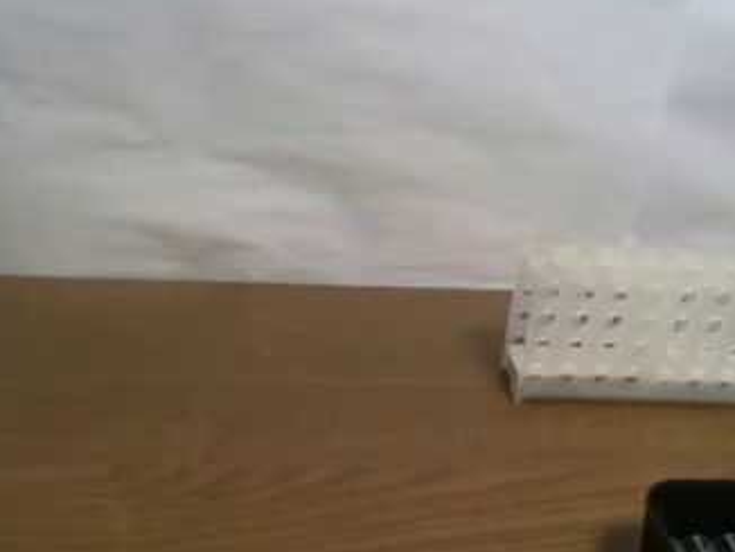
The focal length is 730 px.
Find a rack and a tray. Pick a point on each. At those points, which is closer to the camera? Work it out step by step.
Rack: pixel (650, 327), depth: about 46.9 cm
Tray: pixel (715, 539), depth: about 35.9 cm
Comparison: 35.9 < 46.9
Closer to the camera: tray
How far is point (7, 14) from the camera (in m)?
0.518
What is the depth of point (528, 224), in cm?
62.1
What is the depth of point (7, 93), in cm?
54.6
